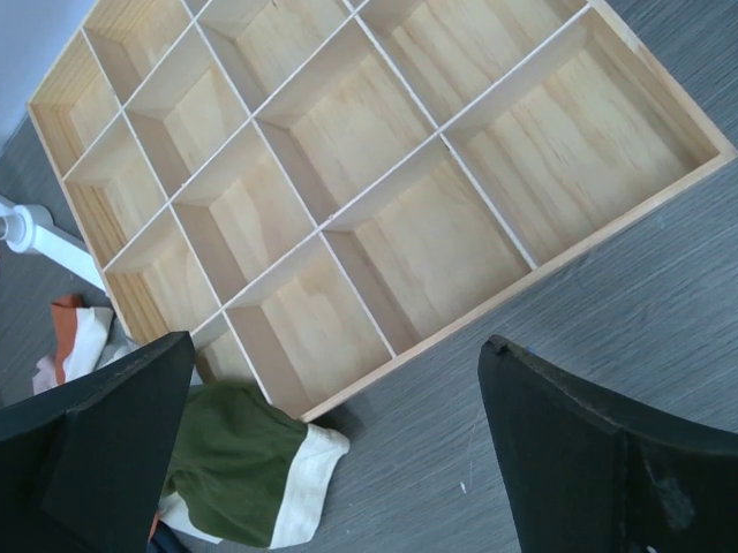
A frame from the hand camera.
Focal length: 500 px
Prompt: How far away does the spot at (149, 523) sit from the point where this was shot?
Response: ~4.5 inches

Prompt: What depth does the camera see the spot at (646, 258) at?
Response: ~12.7 inches

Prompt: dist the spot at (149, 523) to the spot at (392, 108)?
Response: ~13.5 inches

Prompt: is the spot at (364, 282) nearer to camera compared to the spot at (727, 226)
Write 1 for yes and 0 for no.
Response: 0

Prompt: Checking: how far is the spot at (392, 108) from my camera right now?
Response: ~15.4 inches

